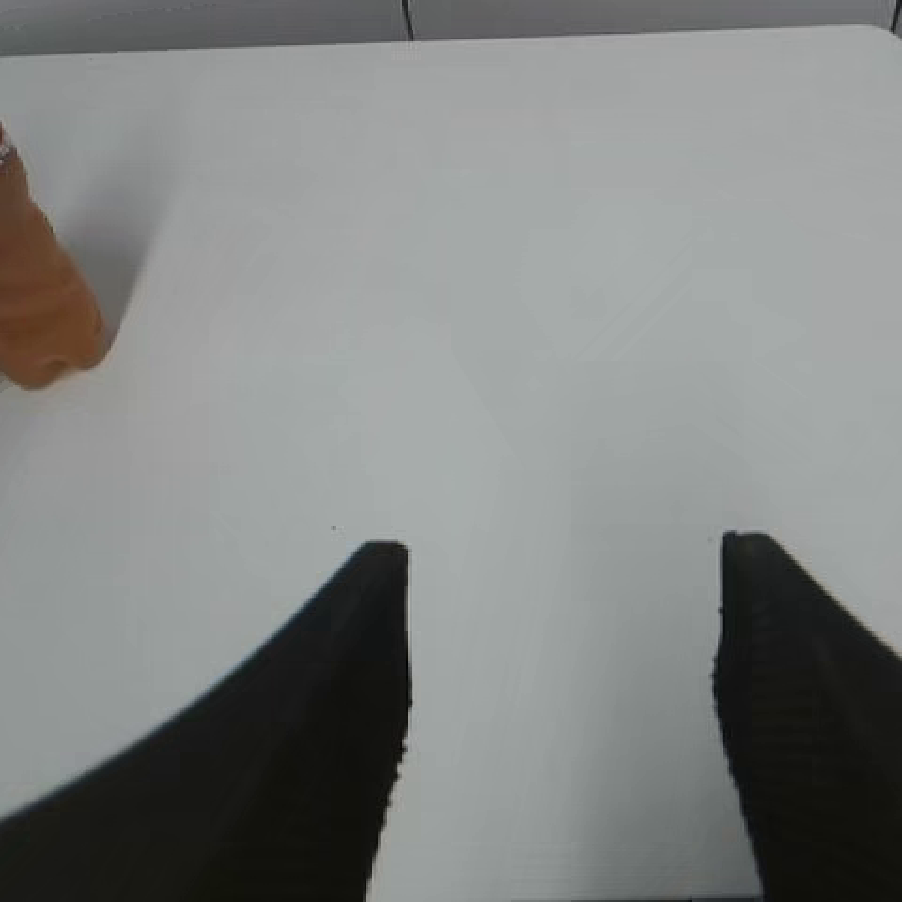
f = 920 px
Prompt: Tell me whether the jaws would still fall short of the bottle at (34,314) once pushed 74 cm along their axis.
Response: no

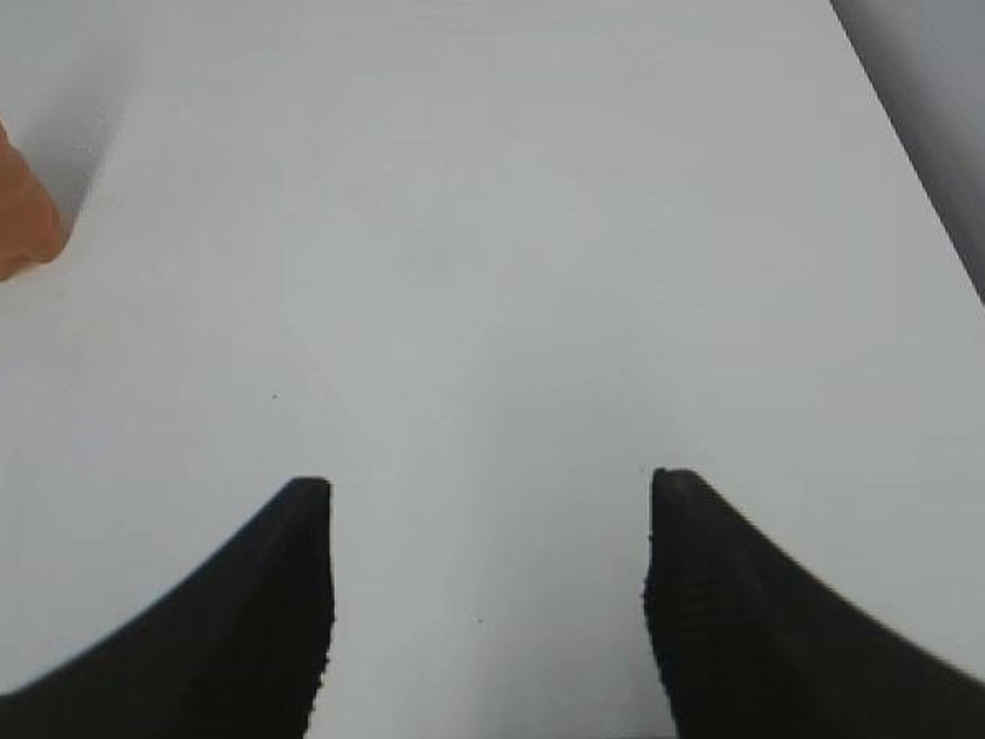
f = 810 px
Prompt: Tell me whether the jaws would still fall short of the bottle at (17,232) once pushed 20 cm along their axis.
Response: yes

